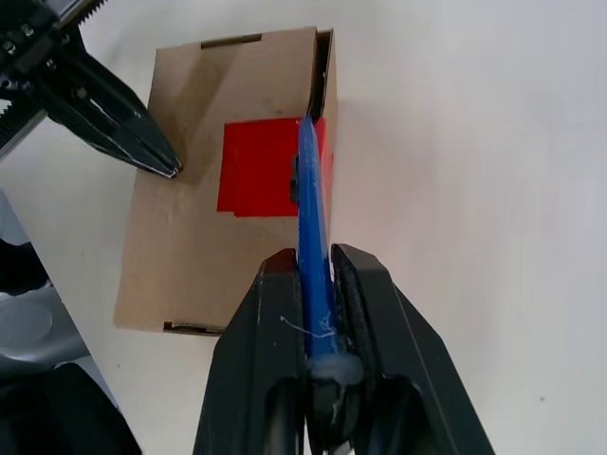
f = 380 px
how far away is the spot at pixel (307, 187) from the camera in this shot Somewhere near 0.101 metres.
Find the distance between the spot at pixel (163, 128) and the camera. Close to 0.176 metres.
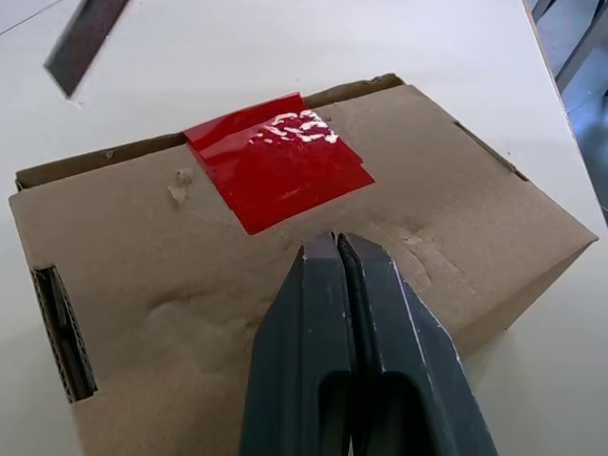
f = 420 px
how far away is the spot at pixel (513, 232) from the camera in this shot Somewhere near 0.110 metres.
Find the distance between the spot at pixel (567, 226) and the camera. Close to 0.112 metres.
